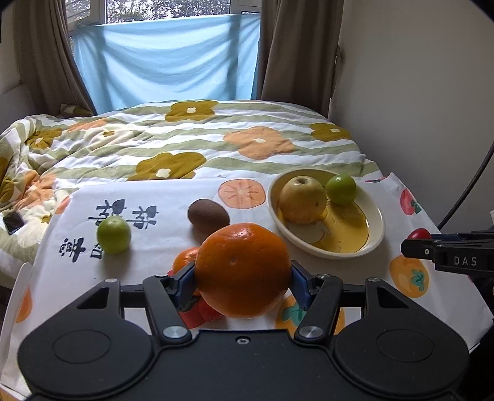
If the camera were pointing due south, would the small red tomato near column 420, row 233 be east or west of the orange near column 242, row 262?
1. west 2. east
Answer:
1. west
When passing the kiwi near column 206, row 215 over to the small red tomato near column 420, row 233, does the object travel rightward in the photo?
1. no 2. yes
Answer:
2. yes
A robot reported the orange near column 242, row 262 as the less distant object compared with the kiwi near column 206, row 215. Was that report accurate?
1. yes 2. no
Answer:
1. yes
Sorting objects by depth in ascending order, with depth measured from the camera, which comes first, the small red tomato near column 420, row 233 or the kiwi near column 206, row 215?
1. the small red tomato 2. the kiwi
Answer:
1. the small red tomato
